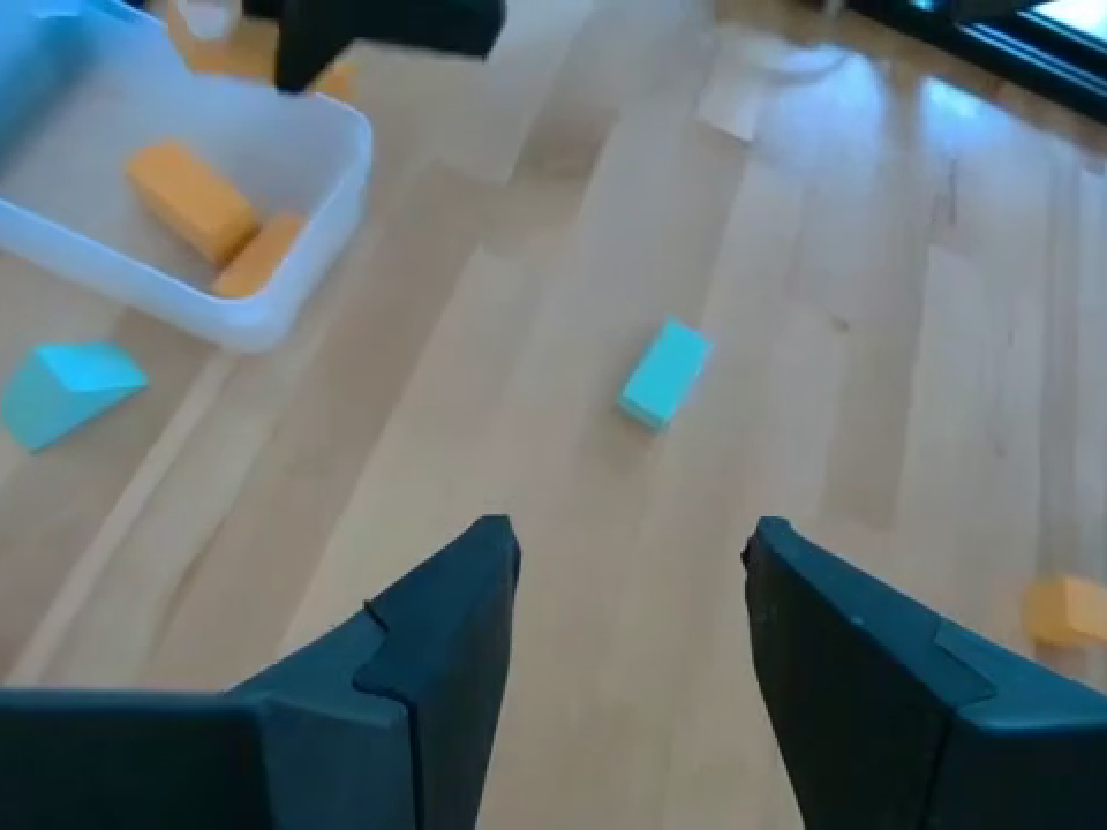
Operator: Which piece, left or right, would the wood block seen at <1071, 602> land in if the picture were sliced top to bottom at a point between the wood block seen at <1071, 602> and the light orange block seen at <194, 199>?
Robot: Right
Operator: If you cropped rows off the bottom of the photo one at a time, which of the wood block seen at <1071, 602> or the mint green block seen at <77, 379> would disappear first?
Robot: The wood block
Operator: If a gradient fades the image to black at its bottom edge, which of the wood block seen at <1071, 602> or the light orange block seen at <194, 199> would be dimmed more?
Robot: The wood block
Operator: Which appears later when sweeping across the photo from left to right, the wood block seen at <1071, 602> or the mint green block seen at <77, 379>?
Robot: The wood block
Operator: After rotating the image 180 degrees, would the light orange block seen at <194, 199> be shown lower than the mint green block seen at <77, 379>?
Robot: Yes
